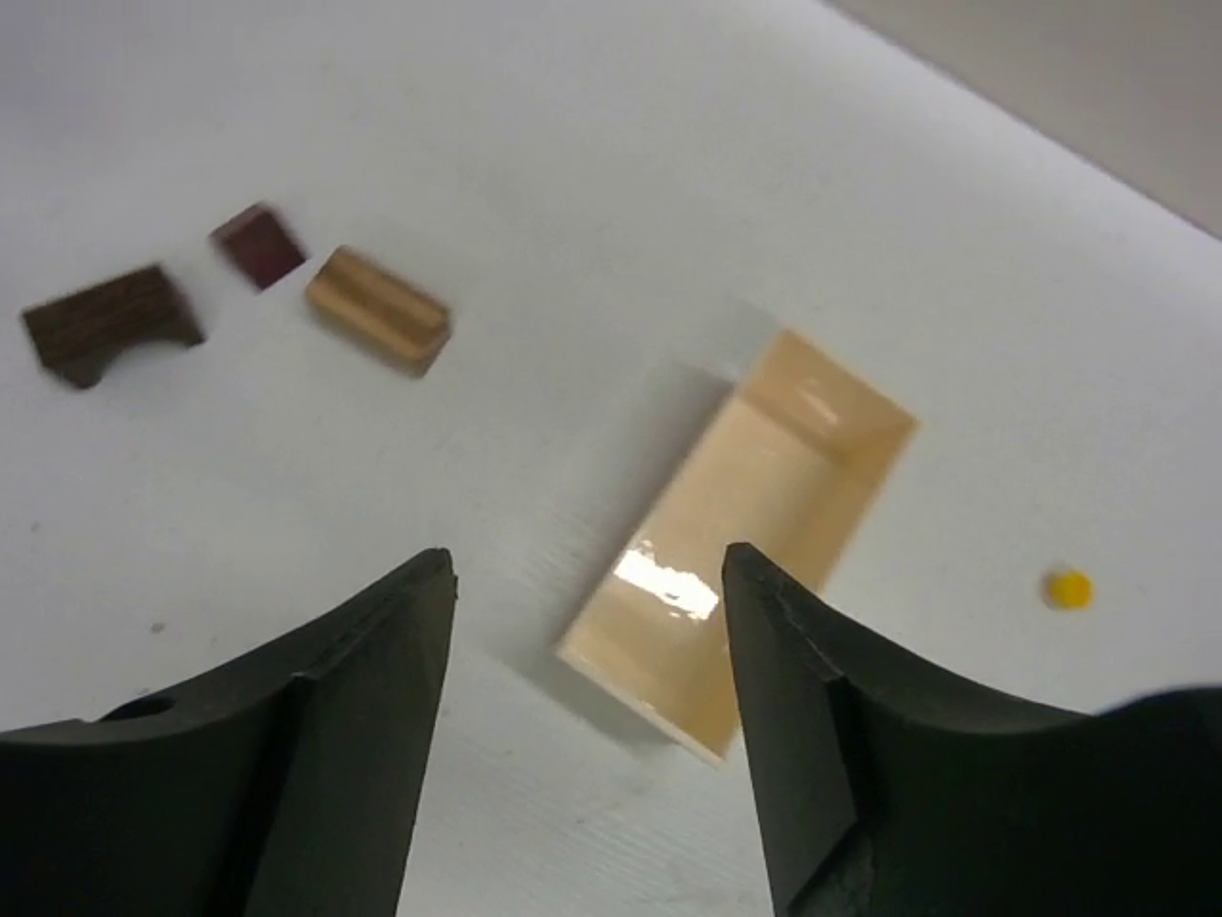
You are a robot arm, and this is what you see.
### What's the end-to-end length of the pale wood block seen at (379, 306)? Use centimeters. Just the number.
6.4

### Determine the physical width of the pale wood block seen at (379, 306). Use centimeters. Just the number.
3.3

### I'm wondering whether the dark reddish-brown cube is less wide than 1 centimeter. Reply YES or NO.
NO

### Between the dark brown block seen at (113, 321) and the dark reddish-brown cube seen at (256, 243), how far is it? Use centimeters. Just the number.
7.2

### Tell me which of the tiny yellow bead and the dark brown block seen at (113, 321) is more distant from the lens.
tiny yellow bead

